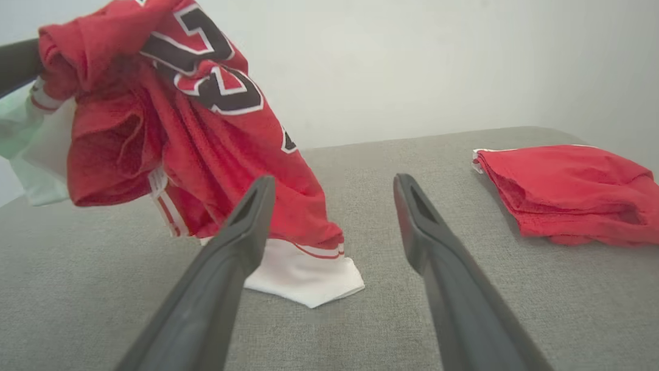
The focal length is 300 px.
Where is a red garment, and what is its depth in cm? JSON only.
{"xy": [175, 114], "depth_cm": 19.2}
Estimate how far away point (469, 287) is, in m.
0.066
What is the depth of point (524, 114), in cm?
66.0
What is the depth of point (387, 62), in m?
0.623
